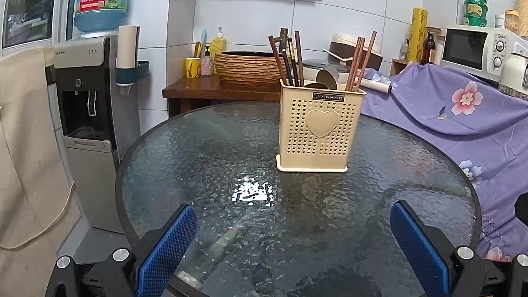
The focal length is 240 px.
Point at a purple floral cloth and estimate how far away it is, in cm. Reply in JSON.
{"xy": [491, 126], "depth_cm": 65.3}
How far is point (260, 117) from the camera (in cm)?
69.6
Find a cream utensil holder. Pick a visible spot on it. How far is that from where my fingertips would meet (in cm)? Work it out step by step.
Where the fingertips would meet: at (294, 197), depth: about 13.1 cm
Cream utensil holder: at (320, 132), depth: about 40.9 cm
Ahead = object depth - fingertip depth = 40.9 - 13.1 = 27.8 cm
Right of the fingertips: about 4.5 cm
Down from the fingertips: about -3.9 cm
Distance = sqrt(ahead^2 + right^2 + down^2) = sqrt(27.8^2 + 4.5^2 + (-3.9)^2) = 28.4 cm
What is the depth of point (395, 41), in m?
1.431
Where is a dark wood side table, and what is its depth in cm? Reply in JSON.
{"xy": [201, 88], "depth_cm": 97.3}
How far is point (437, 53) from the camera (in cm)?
113.0
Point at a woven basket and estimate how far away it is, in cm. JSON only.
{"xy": [248, 67], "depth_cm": 97.8}
